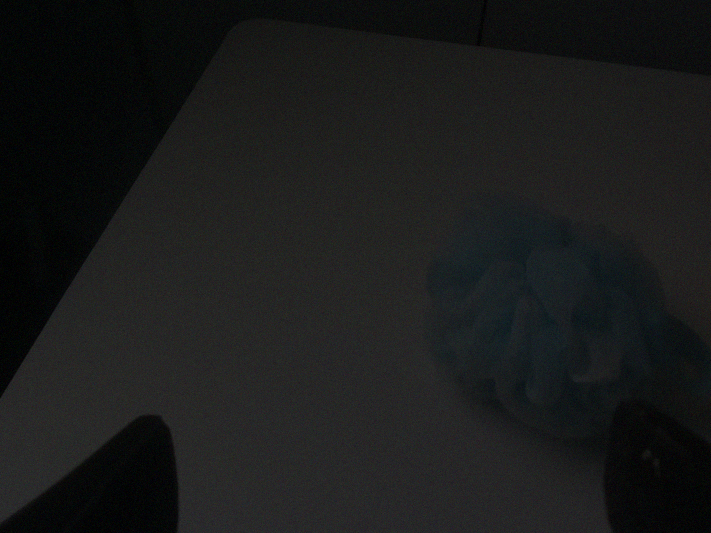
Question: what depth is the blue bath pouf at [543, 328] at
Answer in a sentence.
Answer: The blue bath pouf at [543, 328] is at a depth of 280 millimetres.

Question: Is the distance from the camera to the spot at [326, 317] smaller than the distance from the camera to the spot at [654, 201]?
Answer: yep

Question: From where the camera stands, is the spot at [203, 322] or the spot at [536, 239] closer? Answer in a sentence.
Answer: Out of the spot at [203, 322] and the spot at [536, 239], closest to the camera is the spot at [536, 239].

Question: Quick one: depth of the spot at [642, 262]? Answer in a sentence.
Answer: The estimated depth of the spot at [642, 262] from the camera is 309 millimetres.

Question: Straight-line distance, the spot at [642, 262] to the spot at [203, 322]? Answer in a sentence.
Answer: A straight line from the spot at [642, 262] to the spot at [203, 322] would be 287 millimetres long.

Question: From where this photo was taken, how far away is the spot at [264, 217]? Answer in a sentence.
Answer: The depth of the spot at [264, 217] is 466 millimetres.

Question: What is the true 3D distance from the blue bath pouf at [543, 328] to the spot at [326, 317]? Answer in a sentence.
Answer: Going straight from the blue bath pouf at [543, 328] to the spot at [326, 317] covers 167 millimetres.

